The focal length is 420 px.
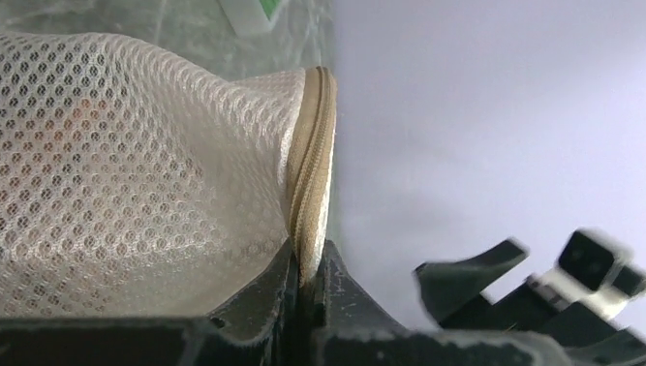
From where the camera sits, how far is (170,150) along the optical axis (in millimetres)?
176

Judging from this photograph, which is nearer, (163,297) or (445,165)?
(163,297)

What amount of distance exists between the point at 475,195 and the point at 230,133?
23.66 inches

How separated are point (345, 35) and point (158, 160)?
2.112ft

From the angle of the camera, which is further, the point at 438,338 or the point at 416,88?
the point at 416,88

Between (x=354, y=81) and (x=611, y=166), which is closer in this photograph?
(x=611, y=166)

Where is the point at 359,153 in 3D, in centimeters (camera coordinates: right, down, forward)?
(6.7, -5.3, 75.9)

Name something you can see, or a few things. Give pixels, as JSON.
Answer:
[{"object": "mesh", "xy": [86, 107]}]

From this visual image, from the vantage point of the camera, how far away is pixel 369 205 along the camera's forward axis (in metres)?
0.76

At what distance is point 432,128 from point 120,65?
590mm

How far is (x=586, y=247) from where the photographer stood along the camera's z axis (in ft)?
1.10

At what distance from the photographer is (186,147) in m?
0.17

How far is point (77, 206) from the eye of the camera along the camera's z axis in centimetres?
17.9

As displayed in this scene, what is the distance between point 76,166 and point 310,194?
0.379 feet

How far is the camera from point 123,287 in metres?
0.18

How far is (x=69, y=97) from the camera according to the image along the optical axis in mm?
184

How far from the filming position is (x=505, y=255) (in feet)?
1.14

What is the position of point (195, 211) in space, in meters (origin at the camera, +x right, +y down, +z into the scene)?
(-0.052, 0.012, 0.171)
